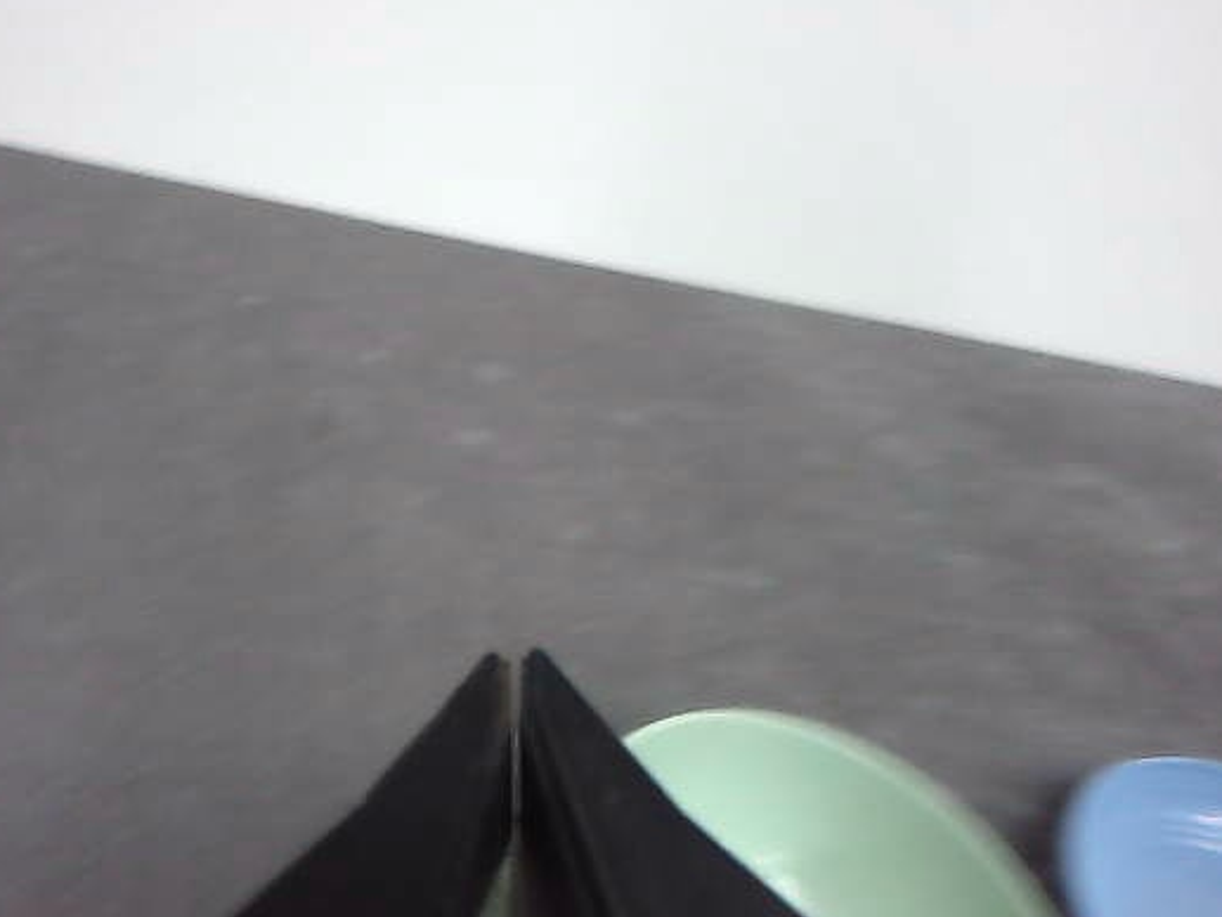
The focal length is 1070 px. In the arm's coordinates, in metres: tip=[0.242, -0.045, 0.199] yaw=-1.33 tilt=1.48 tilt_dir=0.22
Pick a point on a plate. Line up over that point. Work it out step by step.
Plate: pixel (1166, 878)
Where the gripper would land: below the picture
Offset right in the picture ≈ 0.276 m
Offset up in the picture ≈ 0.177 m
Picture right, in the arm's axes = (cos(yaw), sin(yaw)) = (cos(-1.33), sin(-1.33)) = (0.238, -0.971)
Picture up, in the arm's axes = (-sin(yaw), cos(yaw)) = (0.971, 0.238)
Move = offset right · picture right + offset up · picture up = 0.276 · (0.238, -0.971) + 0.177 · (0.971, 0.238) = (0.238, -0.226) m
Target = tip + move = (0.242, -0.045) + (0.238, -0.226) = (0.480, -0.271) m
Length of the move = √(0.238² + (-0.226)²) = 0.328 m
Lined up before the move (within 0.02 m)? 0.328 ≥ 0.02, so no
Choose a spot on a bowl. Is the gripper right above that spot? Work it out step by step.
Bowl: pixel (854, 854)
Where the gripper would land: below the picture
Offset right in the picture ≈ 0.136 m
Offset up in the picture ≈ 0.135 m
Picture right, in the arm's axes = (cos(yaw), sin(yaw)) = (cos(-1.33), sin(-1.33)) = (0.238, -0.971)
Picture up, in the arm's axes = (-sin(yaw), cos(yaw)) = (0.971, 0.238)
Move = offset right · picture right + offset up · picture up = 0.136 · (0.238, -0.971) + 0.135 · (0.971, 0.238) = (0.163, -0.100) m
Target = tip + move = (0.242, -0.045) + (0.163, -0.100) = (0.405, -0.145) m
Length of the move = √(0.163² + (-0.100)²) = 0.191 m
Lined up (within 0.02 m)? 0.191 ≥ 0.02, so no
